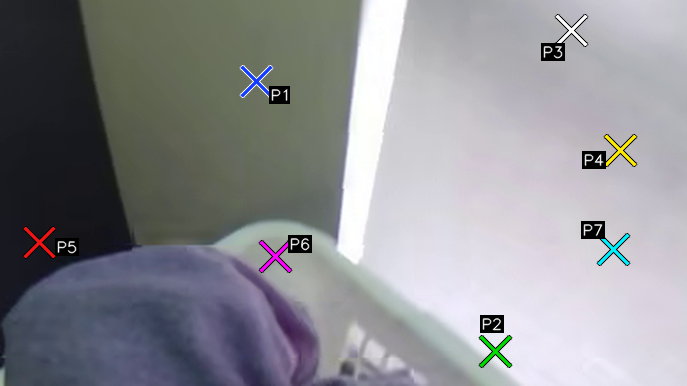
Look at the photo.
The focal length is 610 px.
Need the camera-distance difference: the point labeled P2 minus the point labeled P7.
0.163 metres

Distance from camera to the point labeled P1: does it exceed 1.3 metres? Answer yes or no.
no

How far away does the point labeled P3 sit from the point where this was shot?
0.401 metres

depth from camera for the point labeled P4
0.417 metres

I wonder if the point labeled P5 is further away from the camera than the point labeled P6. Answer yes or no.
yes

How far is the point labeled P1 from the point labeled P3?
0.365 metres

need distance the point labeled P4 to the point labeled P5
0.965 metres

